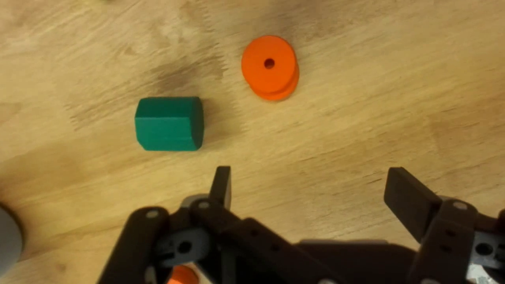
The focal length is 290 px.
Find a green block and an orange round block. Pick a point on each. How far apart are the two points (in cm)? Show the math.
Green block: pixel (169, 124), depth ~ 18.9 cm
Orange round block: pixel (269, 67), depth ~ 19.6 cm
Offset across the image ~ 7.6 cm
Depth offset = 19.6 - 18.9 = 0.7 cm
Total distance = sqrt(offset across the image**2 + depth offset**2) = sqrt(7.6**2 + 0.7**2) = 7.6 cm
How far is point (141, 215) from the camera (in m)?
0.106
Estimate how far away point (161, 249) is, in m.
0.098
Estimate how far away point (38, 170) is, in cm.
24.7
